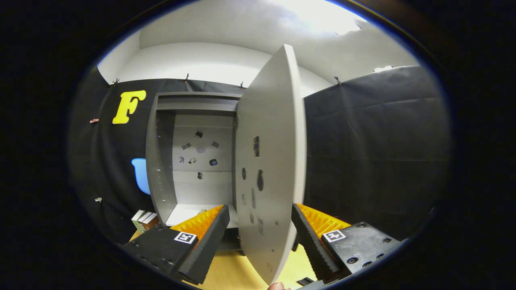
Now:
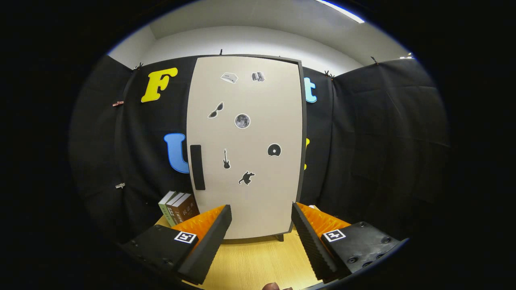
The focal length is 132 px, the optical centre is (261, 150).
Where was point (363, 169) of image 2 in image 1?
[320, 191]
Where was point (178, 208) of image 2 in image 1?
[148, 224]
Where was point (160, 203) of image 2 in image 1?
[133, 219]
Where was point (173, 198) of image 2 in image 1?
[143, 216]
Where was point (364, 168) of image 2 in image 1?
[321, 190]
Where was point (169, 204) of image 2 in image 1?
[140, 220]
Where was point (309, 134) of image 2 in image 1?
hidden
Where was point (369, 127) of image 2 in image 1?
[325, 151]
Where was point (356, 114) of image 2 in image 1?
[313, 139]
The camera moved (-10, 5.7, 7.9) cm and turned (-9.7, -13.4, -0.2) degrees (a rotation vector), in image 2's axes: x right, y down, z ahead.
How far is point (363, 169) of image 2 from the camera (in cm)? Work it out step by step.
In image 1: (320, 191)
Lens distortion: too large to triangulate
Estimated depth ≈ 82.9 cm
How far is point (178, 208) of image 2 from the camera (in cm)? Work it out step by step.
In image 1: (148, 224)
Lens distortion: too large to triangulate
Estimated depth ≈ 45.5 cm
